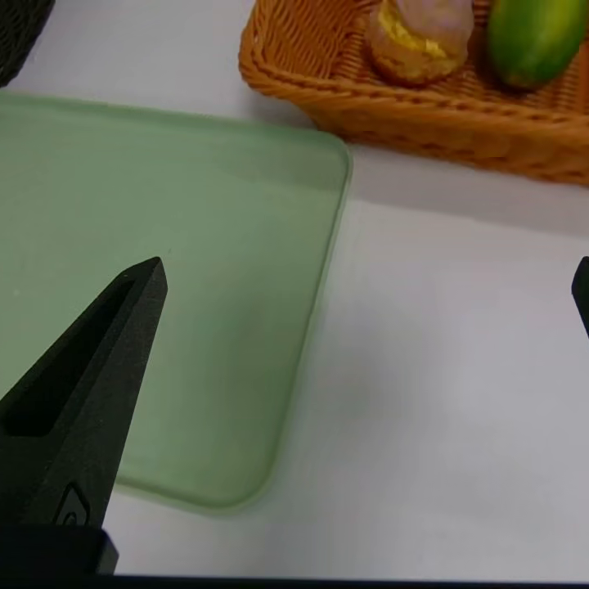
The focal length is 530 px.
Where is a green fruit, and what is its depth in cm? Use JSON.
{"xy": [537, 27], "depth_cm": 33.4}
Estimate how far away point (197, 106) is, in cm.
43.0
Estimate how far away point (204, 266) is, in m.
0.367
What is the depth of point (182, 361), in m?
0.341
